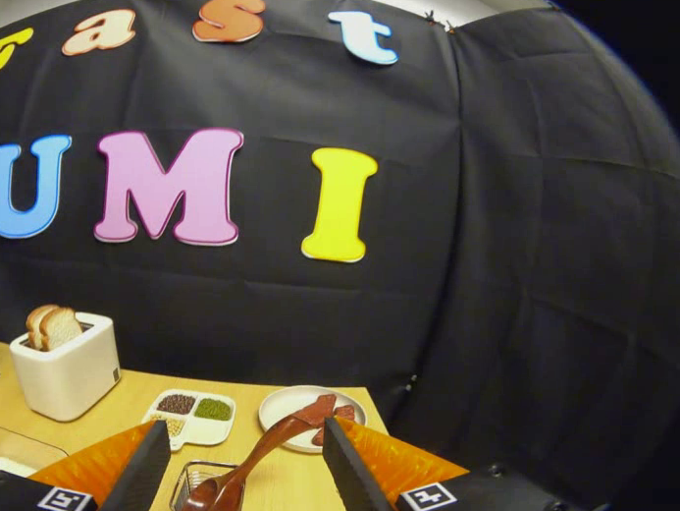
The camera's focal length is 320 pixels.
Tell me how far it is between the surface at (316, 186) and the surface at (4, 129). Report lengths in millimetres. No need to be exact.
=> 911
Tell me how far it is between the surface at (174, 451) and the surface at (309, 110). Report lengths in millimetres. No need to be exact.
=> 833
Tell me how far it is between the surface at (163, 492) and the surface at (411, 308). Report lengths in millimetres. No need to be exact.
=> 742
